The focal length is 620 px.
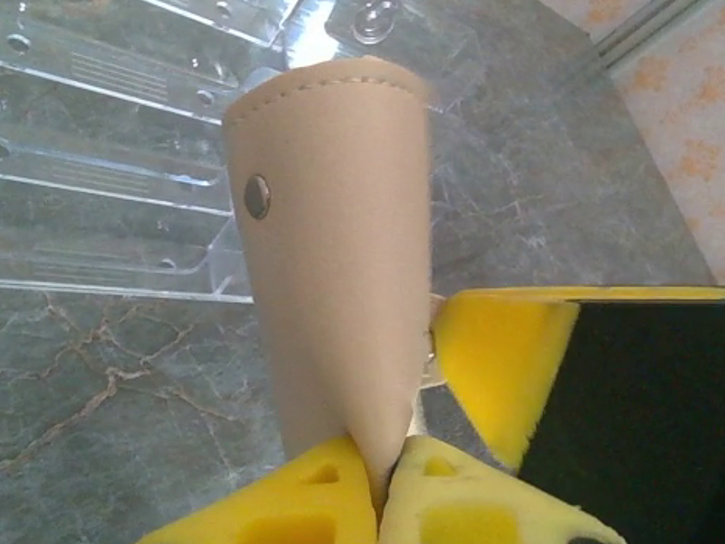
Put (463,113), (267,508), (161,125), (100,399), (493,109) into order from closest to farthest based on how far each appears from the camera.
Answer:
(267,508), (100,399), (161,125), (463,113), (493,109)

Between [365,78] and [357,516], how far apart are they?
5.7cm

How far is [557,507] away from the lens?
7.0cm

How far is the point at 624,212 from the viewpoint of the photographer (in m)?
0.58

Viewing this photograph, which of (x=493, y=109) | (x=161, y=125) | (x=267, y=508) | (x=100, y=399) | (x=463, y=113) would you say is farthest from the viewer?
(x=493, y=109)

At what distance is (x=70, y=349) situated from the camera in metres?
0.20

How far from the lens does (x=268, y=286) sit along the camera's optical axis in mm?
90

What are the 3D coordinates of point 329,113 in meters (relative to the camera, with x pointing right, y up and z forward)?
(-0.004, 0.022, 0.084)

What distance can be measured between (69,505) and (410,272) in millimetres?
149

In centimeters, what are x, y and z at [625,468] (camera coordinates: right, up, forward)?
(4.6, -3.4, 10.6)

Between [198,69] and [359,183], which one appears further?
[198,69]

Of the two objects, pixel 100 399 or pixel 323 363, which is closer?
pixel 323 363

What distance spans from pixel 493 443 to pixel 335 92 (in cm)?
7.4

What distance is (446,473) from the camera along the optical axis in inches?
3.16

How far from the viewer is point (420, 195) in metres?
0.09

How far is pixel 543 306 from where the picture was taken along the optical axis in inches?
4.50

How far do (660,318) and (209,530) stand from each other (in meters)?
0.08

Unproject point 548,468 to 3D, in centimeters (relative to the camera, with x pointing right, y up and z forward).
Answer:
(3.4, -3.6, 11.2)

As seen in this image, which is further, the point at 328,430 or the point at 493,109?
the point at 493,109

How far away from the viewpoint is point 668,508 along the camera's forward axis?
10.3 cm

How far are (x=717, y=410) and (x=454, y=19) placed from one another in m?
0.50

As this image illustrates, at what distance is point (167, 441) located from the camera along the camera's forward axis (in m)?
0.21

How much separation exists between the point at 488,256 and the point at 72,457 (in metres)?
0.27
